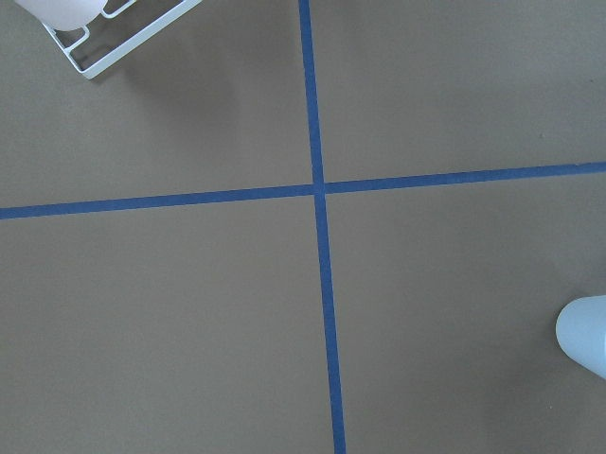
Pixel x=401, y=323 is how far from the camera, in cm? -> 39.0 cm.
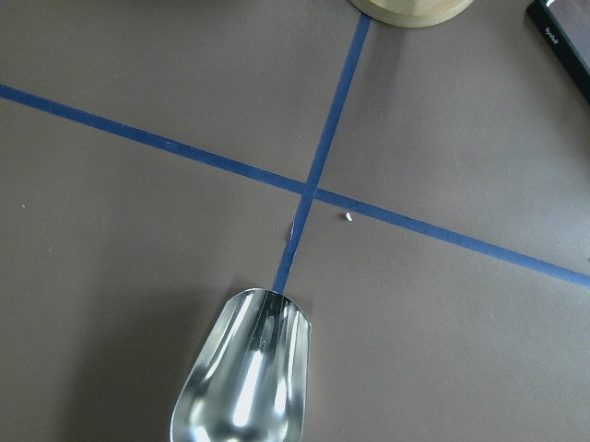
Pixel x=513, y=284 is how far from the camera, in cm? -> 36.9 cm.
